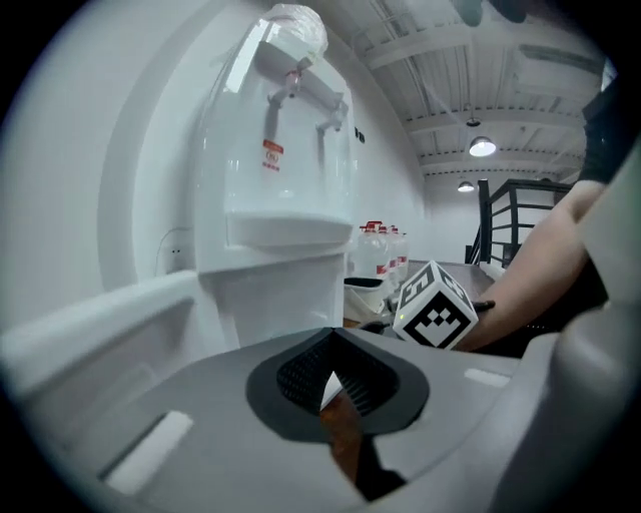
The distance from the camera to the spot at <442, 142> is 299 centimeters.
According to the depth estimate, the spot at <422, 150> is 359 centimeters from the camera.
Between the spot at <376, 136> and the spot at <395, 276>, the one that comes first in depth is the spot at <395, 276>.
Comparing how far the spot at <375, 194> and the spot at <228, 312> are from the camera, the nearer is the spot at <228, 312>.
